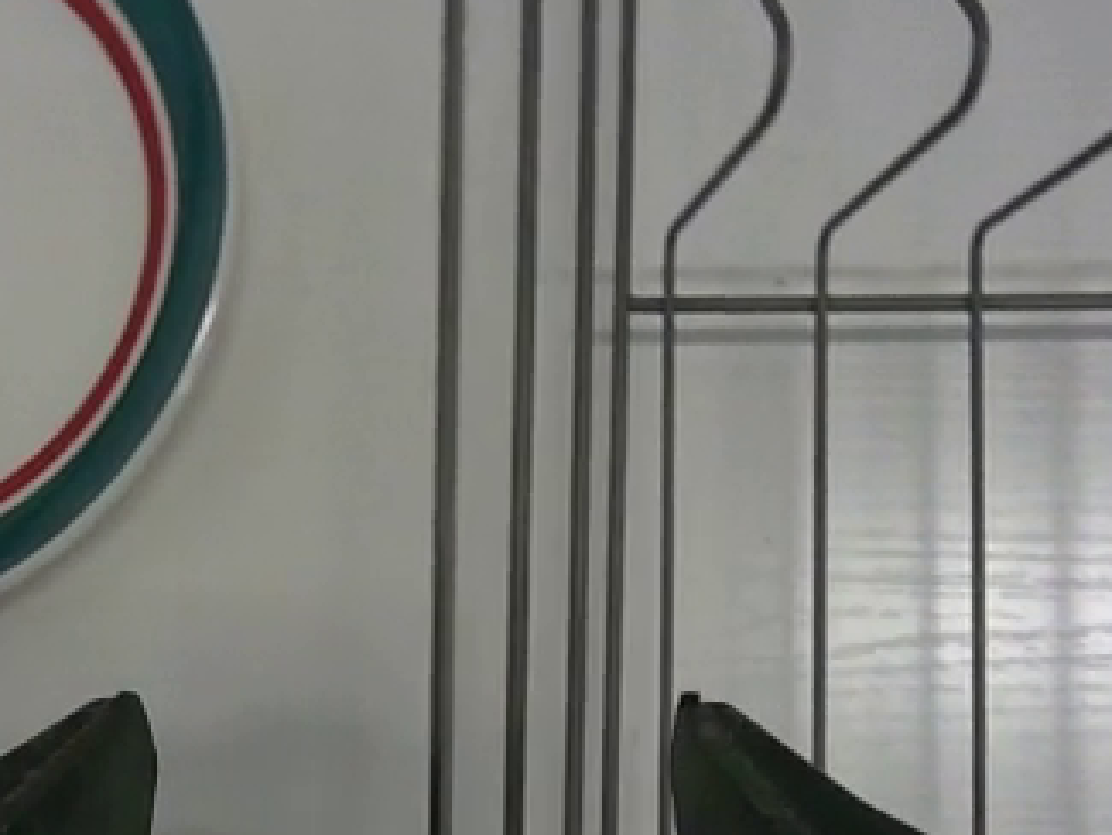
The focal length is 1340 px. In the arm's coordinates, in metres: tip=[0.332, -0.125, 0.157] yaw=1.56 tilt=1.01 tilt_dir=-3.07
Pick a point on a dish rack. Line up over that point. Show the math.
Dish rack: at (1017, 402)
Spot straight below the gripper: (526, 740)
Offset right in the image ≈ 0.107 m
Offset up in the image ≈ 0.071 m
Image right, in the arm's axes = (cos(yaw), sin(yaw)) = (cos(1.56), sin(1.56)) = (0.011, 1.000)
Image up, in the arm's axes = (-sin(yaw), cos(yaw)) = (-1.000, 0.011)
Move = offset right × image right + offset up × image up = 0.107 × (0.011, 1.000) + 0.071 × (-1.000, 0.011) = (-0.070, 0.108) m
Target = tip + move = (0.332, -0.125) + (-0.070, 0.108) = (0.262, -0.017) m
Length of the move = √((-0.070)² + 0.108²) = 0.129 m
Lined up before the move (within 0.02 m)? 0.129 ≥ 0.02, so no
